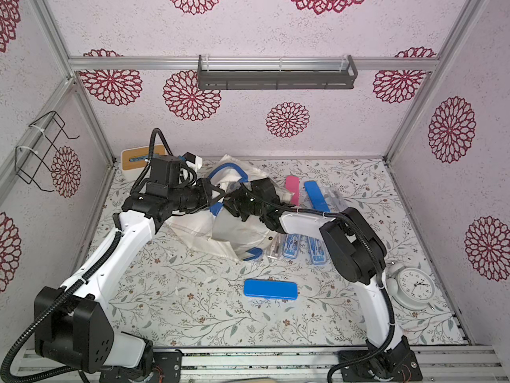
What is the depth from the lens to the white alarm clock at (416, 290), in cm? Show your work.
Real size ≈ 12.1 cm
Opposite edges: (412, 310), (419, 269)
Apparent size = √((419 − 412)² + (310 − 269)²) = 42 px
Focal length ≈ 290 px
Depth = focal length × real size / apparent size = 290 × 12.1 / 42 = 83.5 cm
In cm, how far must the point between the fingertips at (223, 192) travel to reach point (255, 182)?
10.4
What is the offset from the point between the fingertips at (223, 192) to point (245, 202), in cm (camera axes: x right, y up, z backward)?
6.1, -3.1, -9.9
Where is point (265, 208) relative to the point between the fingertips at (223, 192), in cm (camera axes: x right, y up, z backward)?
11.3, -4.5, -2.2
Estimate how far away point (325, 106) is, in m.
1.10
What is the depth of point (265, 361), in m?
0.78
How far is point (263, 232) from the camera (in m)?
0.93
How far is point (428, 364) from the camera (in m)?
0.78
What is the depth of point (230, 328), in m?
0.82
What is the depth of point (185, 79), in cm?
101.2
